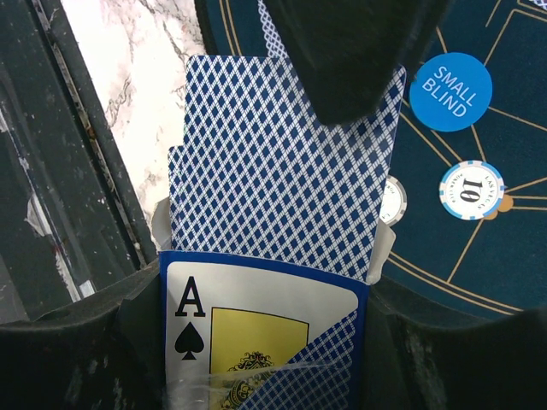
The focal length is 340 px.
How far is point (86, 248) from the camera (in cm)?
29.4
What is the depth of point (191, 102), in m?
0.099
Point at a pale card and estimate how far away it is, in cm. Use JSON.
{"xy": [242, 313], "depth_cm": 10.3}
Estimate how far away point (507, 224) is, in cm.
22.3
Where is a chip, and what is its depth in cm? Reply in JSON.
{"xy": [472, 188], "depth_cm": 22.3}
